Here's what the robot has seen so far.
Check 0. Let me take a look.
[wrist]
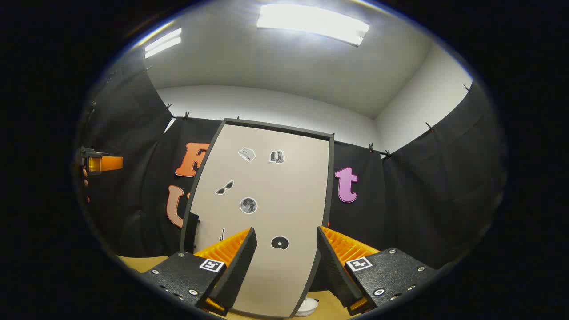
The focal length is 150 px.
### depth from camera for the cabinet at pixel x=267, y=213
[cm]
~32.1 cm

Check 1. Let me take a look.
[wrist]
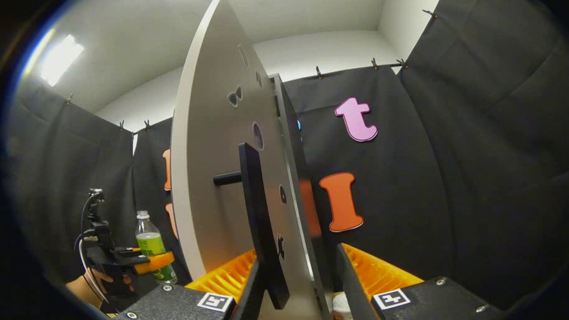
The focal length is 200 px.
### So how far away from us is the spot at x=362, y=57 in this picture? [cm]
~155.7 cm

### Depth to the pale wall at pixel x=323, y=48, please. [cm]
~169.2 cm

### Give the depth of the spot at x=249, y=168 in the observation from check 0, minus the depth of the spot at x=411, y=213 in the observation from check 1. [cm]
-23.6 cm

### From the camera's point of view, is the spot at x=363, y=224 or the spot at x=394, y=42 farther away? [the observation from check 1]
the spot at x=394, y=42

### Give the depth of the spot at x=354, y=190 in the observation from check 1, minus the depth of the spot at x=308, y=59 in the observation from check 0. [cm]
-59.7 cm

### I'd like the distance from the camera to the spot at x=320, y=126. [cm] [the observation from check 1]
~82.7 cm

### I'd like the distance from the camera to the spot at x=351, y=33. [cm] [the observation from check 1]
~168.5 cm

